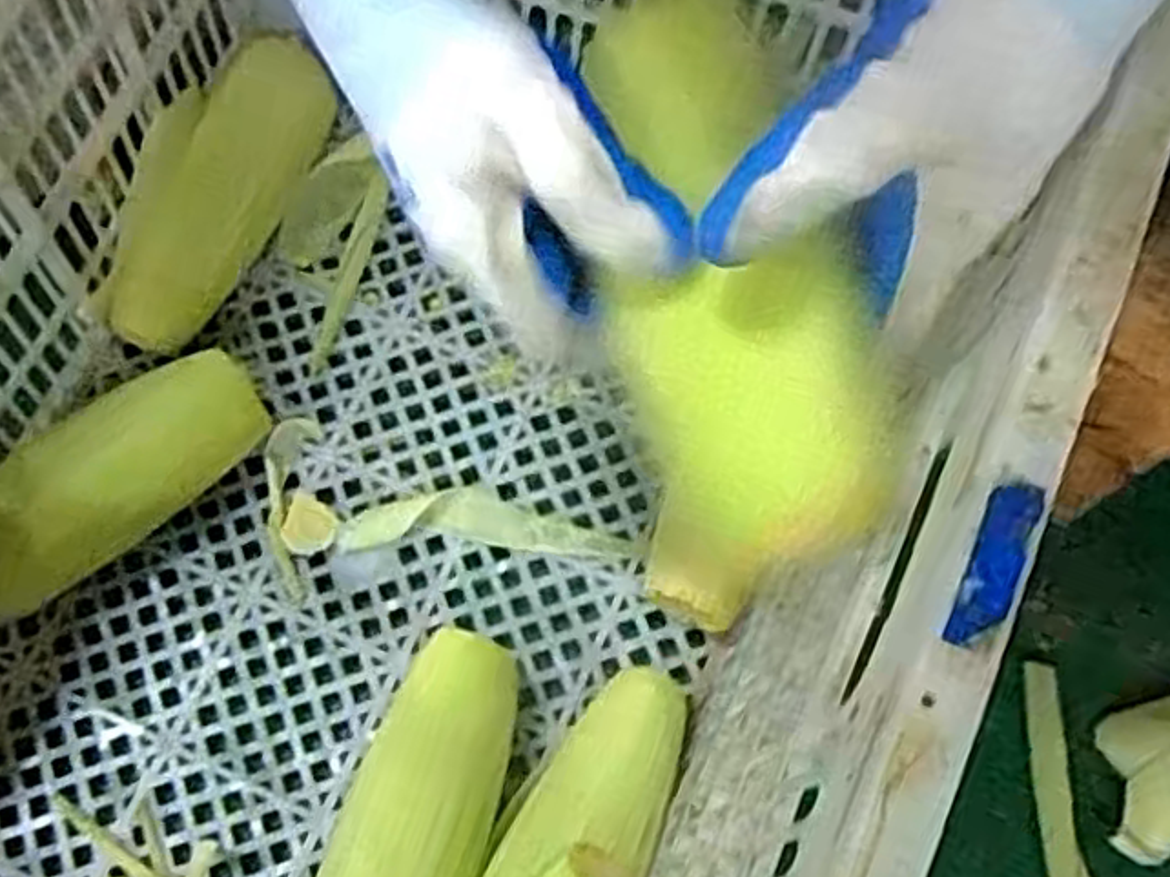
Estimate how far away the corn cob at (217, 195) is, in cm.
59.2
